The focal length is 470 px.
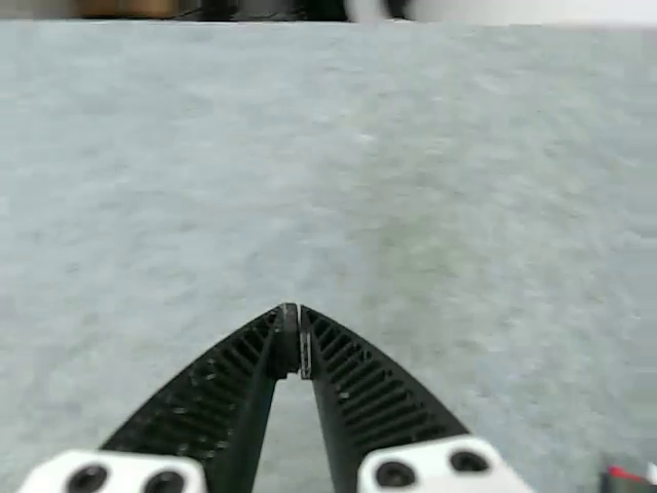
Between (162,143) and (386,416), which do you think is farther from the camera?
(162,143)

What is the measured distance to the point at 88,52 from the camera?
1.191ft

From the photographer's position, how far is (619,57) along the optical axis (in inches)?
17.17

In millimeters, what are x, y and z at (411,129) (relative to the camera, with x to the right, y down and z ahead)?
(78, -89, 380)

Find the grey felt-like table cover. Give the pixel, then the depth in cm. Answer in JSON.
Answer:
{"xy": [431, 165], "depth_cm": 37.3}

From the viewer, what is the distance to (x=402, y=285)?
1.114 ft

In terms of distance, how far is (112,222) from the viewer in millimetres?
327

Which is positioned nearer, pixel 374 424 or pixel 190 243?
pixel 374 424

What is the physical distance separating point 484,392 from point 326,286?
13.1 cm

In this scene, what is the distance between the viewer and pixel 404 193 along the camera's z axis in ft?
1.19

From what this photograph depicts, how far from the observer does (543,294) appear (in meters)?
0.35

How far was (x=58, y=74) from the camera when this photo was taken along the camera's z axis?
0.35 m

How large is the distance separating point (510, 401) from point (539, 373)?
0.101ft

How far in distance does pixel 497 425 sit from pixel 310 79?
293 mm

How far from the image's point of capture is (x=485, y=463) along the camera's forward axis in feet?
0.24

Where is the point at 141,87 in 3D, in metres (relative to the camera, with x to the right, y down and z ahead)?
(-0.133, -0.116, 0.359)

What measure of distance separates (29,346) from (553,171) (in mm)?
409
